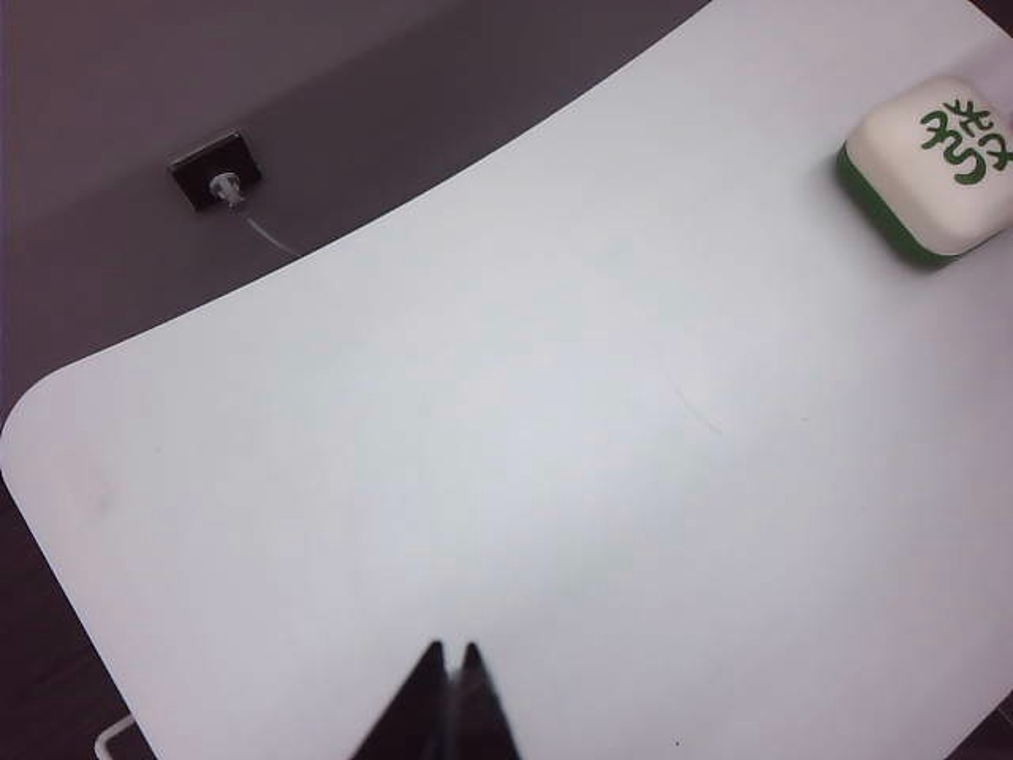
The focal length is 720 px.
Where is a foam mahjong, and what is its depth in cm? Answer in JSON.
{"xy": [934, 168], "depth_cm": 42.7}
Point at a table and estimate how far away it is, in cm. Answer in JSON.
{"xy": [521, 445], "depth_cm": 42.0}
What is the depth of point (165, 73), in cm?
67.6
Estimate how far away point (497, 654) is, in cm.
38.2
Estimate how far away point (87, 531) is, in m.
0.392
